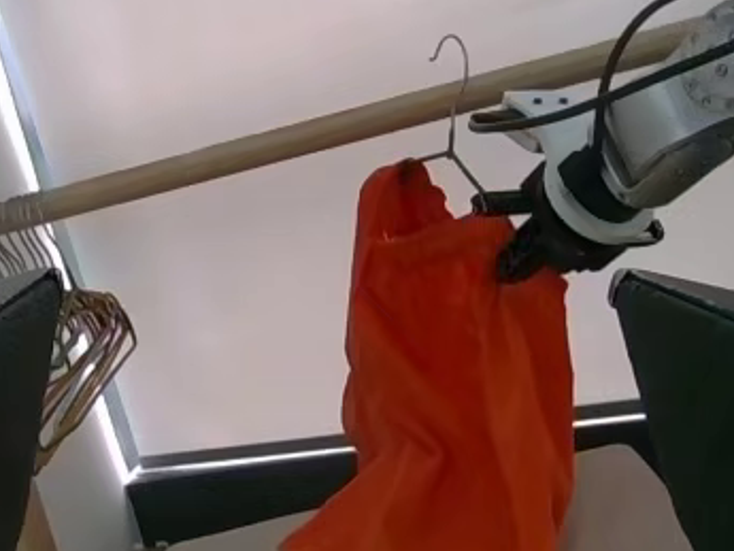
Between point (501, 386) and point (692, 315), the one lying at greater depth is point (501, 386).
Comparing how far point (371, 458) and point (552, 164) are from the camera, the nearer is point (552, 164).
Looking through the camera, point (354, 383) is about 64.7 centimeters away.
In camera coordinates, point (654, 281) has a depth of 10.5 centimeters.
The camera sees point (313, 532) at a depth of 62.6 centimeters.
